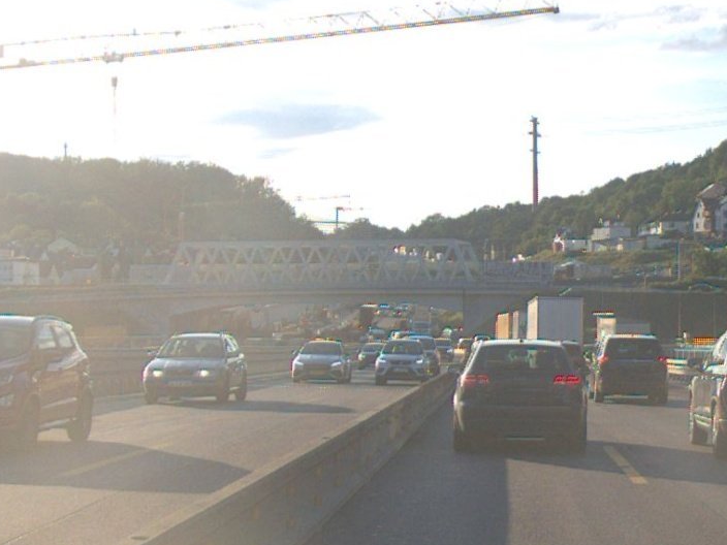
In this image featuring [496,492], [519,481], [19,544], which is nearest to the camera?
[19,544]

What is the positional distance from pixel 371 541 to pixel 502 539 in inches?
38.6

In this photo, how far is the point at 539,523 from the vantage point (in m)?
13.4

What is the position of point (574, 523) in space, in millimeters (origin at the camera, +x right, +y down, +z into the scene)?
(1702, 1935, 13330)

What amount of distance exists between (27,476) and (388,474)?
3.73 meters

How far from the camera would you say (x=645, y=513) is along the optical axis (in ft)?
45.9

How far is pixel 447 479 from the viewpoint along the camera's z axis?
17400 mm

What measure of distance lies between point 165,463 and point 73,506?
4.86 meters

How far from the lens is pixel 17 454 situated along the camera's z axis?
20.3m

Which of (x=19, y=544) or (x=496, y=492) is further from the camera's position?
(x=496, y=492)

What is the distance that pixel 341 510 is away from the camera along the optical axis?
13694mm

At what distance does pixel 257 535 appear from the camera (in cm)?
996

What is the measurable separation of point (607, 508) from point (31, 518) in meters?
4.84

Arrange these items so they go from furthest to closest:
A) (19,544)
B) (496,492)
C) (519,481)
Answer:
(519,481)
(496,492)
(19,544)

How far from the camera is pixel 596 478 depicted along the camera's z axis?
17.4 meters

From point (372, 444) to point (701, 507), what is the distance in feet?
13.9

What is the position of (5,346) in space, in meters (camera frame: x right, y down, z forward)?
(-4.59, 0.92, 22.20)

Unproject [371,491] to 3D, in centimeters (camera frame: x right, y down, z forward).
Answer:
(8, 199, 1592)

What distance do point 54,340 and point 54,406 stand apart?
0.91 m

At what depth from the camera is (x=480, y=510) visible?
1421cm

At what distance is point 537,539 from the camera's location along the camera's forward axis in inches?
484

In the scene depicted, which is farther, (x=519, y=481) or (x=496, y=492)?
(x=519, y=481)
